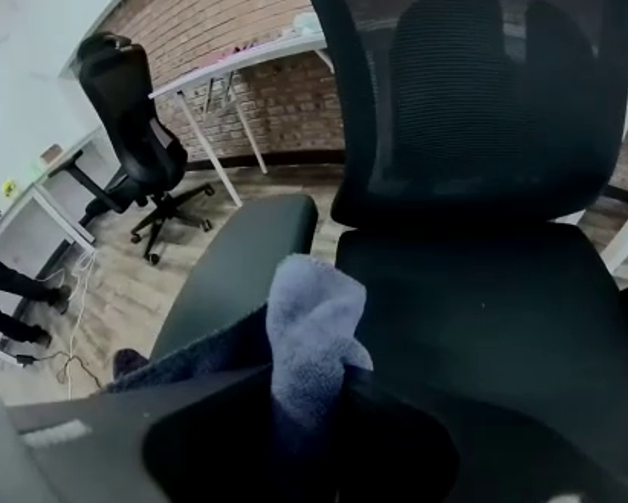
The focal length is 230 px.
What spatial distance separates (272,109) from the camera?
1215mm

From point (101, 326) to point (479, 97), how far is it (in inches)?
66.31

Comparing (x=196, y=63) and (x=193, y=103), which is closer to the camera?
(x=196, y=63)

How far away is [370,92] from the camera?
8.80 inches

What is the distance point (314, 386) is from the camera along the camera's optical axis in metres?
0.082

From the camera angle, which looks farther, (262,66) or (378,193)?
(262,66)

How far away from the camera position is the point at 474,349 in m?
0.229

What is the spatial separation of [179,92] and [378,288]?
1.068 metres

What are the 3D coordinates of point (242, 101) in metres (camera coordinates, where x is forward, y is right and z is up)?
(1.225, -0.431, 0.911)

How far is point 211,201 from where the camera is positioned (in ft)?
4.695

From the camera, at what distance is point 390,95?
222 millimetres

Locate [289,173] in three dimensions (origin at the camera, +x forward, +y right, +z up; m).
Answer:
(1.426, -0.154, 0.498)

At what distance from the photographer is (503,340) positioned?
0.224 meters

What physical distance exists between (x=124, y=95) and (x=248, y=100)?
2.290 ft

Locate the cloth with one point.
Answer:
(309,321)

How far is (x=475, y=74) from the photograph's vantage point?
0.187 metres

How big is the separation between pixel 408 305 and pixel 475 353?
10.2 cm

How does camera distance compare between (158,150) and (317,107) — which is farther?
(317,107)
